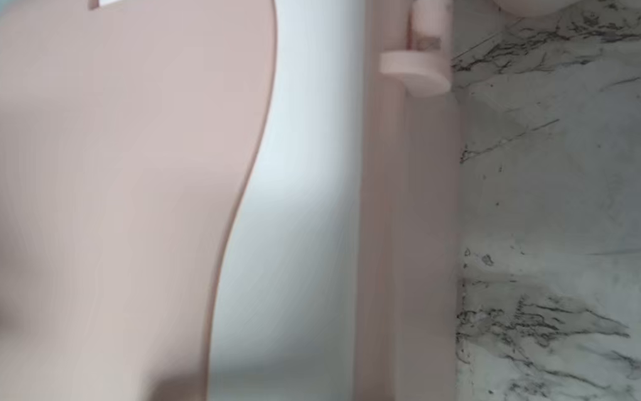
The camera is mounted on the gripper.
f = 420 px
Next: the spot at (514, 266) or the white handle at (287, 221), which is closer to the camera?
white handle at (287, 221)
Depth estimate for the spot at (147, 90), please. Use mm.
105
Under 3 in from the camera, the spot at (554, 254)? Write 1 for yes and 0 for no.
0
